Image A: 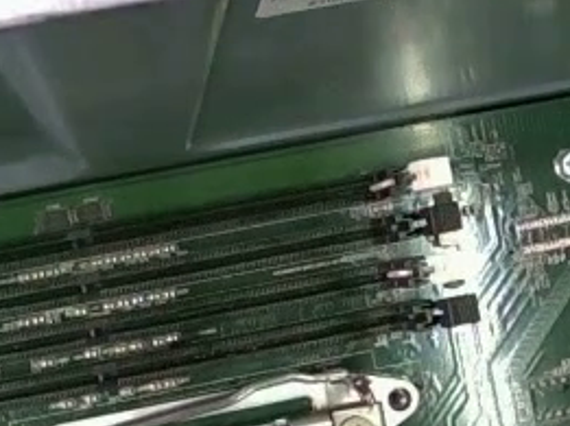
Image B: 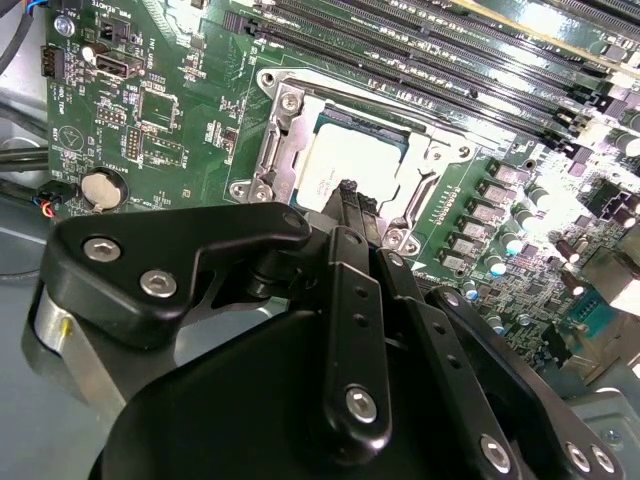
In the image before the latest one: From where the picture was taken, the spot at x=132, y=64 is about 4.3 inches away.
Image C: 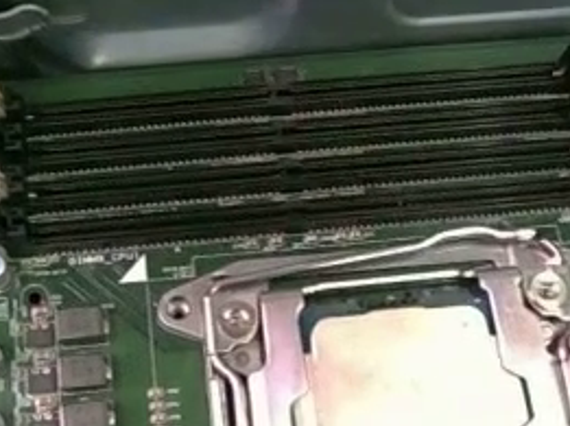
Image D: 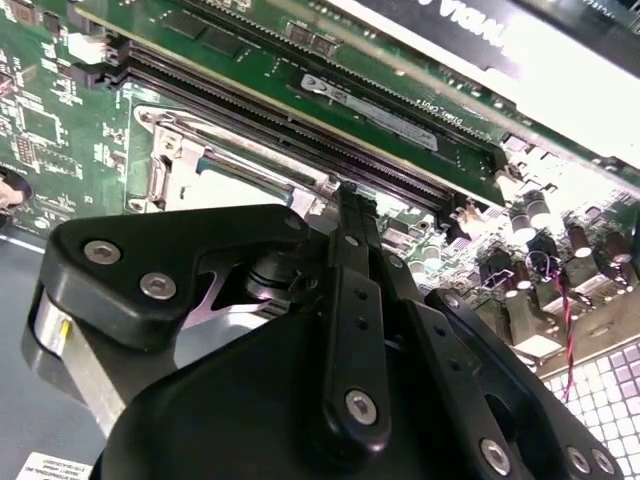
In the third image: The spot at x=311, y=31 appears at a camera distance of 8.5 inches.
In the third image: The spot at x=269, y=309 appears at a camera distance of 7.5 inches.
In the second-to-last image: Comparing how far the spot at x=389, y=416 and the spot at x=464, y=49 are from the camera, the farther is the spot at x=464, y=49.
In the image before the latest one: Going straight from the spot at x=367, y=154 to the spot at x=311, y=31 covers 1.3 inches.
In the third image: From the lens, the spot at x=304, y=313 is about 7.6 inches away.
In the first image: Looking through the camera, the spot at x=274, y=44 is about 4.6 inches away.
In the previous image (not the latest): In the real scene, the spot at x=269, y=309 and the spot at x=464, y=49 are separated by 3.4 inches, point to point.
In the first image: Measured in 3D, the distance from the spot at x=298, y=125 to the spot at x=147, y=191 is 1.5 inches.
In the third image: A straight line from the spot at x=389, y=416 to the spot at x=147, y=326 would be 2.2 inches long.
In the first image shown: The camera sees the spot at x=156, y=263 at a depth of 7.8 inches.
